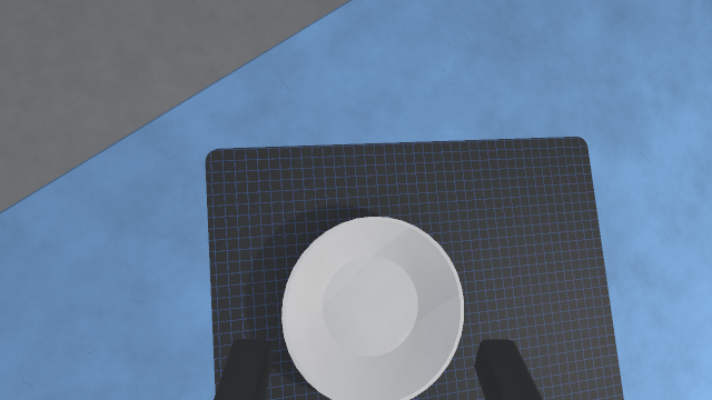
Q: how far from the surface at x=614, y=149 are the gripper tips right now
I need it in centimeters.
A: 37.3 cm.
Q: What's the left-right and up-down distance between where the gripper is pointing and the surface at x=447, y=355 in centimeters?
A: 6.9 cm right; 15.3 cm down.
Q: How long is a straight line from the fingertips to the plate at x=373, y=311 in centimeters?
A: 19.8 cm.
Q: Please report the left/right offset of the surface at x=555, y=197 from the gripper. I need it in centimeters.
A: 18.9 cm right.
